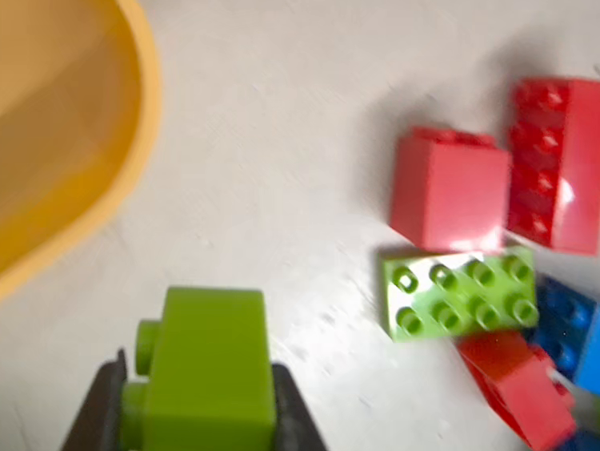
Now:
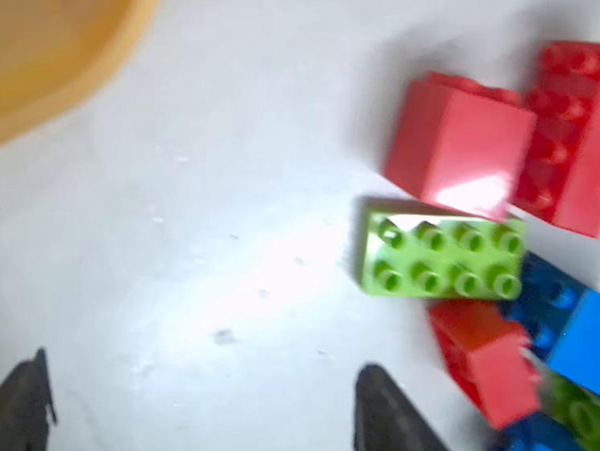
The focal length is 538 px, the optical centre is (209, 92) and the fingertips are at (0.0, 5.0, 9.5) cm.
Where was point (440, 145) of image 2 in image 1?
[431, 195]
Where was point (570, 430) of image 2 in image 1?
out of view
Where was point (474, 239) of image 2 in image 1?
[485, 272]
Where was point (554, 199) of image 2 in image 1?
[547, 225]
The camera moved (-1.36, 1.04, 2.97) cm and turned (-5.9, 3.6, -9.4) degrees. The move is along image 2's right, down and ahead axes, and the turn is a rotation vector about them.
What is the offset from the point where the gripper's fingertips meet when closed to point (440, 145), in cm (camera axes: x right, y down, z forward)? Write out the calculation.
Match in image 1: (431, 195)
Lens distortion: small
With the camera's turn undone = (431, 195) rotated by (5.9, -3.6, 9.4) degrees = (375, 168)
Disparity in x = 375 - 440 = -65 px
Pixels from centre = 375 - 209 = 166 px
Depth = (focal length * move right - pixels from centre * move ahead) / disparity = (538 * (-1.36) - 166 * 2.97) / (-65) = (-731.68 - 493.02) / (-65) = -1224.7 / (-65) = 18.8 cm
Right of the camera: about 8.1 cm
Down from the camera: about 1.7 cm
Offset = (right, down, depth) - fingertips = (8.1, 1.7, 18.8) - (0.0, 5.0, 9.5) = (8.1, -3.3, 9.3) cm
Between the fingers? no
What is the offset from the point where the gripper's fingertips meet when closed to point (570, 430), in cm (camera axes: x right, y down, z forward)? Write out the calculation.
Match in image 1: out of view, so can't triangulate
Estimated depth: about 23.0 cm
Right of the camera: about 15.5 cm
Down from the camera: about 13.6 cm
Offset = (right, down, depth) - fingertips = (15.5, 13.6, 23.0) - (0.0, 5.0, 9.5) = (15.5, 8.6, 13.5) cm
Between the fingers? no
